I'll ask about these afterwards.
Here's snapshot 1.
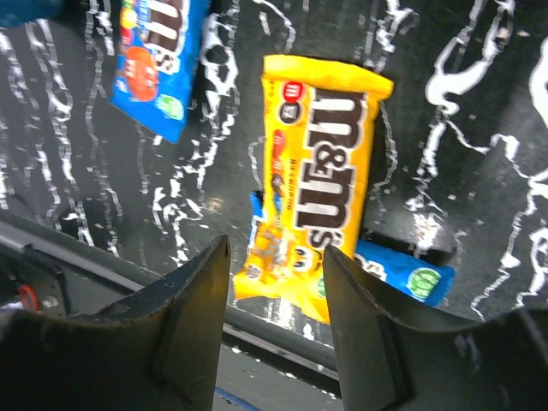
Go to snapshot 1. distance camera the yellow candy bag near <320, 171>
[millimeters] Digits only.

166

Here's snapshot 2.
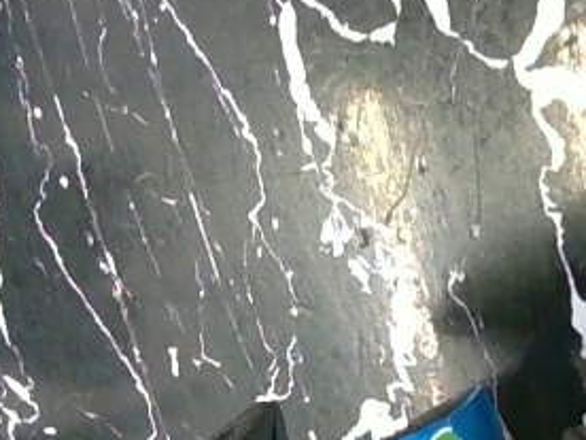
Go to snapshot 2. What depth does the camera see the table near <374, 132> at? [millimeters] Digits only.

152

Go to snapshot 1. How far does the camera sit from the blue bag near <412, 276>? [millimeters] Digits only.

175

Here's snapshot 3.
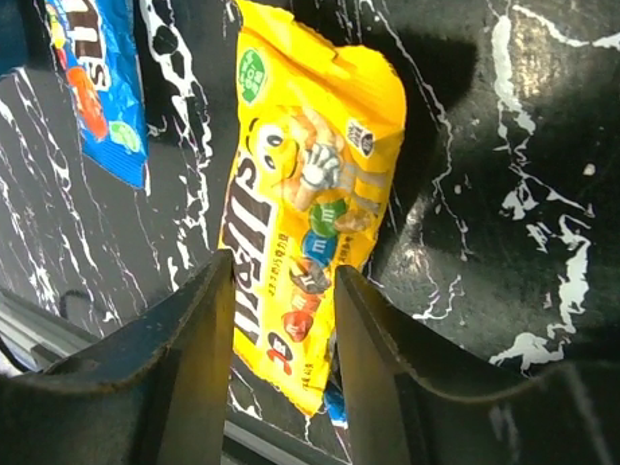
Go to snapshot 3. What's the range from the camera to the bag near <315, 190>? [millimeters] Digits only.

147

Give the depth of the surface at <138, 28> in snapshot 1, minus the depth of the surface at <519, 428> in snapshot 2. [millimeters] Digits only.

44

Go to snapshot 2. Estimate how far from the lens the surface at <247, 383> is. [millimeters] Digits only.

197

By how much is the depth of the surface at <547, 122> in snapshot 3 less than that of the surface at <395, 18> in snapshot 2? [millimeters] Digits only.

28

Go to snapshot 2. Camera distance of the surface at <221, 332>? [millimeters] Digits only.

198

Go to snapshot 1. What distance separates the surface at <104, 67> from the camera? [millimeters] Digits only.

238

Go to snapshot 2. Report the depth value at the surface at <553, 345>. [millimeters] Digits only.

139

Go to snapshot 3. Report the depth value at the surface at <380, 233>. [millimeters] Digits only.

161

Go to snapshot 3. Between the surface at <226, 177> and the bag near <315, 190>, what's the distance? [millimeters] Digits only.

65

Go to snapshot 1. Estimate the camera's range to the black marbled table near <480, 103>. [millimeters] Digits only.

150

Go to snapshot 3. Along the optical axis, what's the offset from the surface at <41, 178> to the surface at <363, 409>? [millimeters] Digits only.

-249

